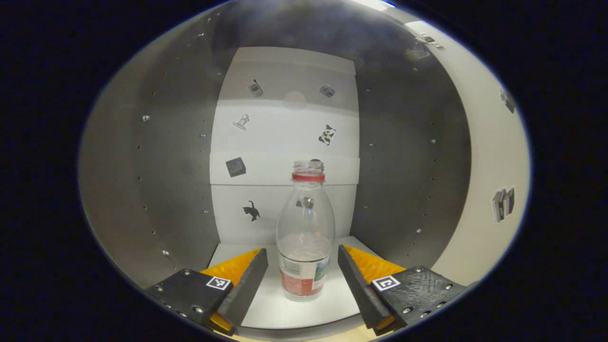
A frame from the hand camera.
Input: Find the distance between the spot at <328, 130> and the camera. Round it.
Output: The depth is 0.38 metres.
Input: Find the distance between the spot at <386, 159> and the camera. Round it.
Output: The depth is 0.29 metres.
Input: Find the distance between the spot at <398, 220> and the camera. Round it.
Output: The depth is 0.25 metres.
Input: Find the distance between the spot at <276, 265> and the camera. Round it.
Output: The depth is 0.26 metres.
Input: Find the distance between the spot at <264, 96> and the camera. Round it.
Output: The depth is 0.33 metres.
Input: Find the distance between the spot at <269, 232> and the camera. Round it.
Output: The depth is 0.37 metres.
